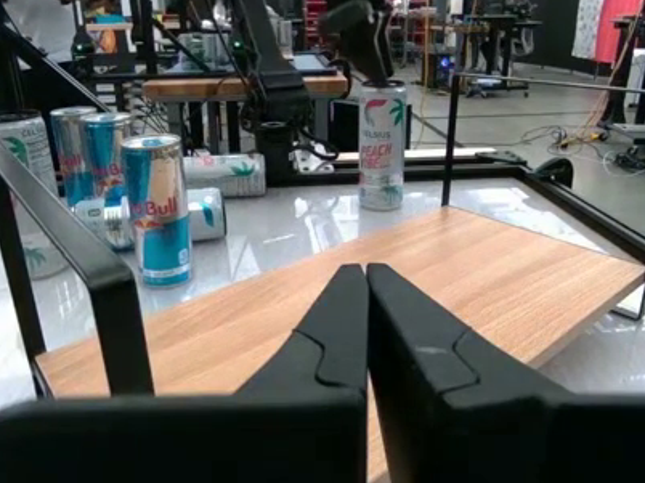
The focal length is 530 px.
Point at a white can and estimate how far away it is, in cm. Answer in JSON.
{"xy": [206, 196], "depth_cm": 57.5}
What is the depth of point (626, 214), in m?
2.742
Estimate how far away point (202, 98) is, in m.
2.034
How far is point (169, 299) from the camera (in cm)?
45.0
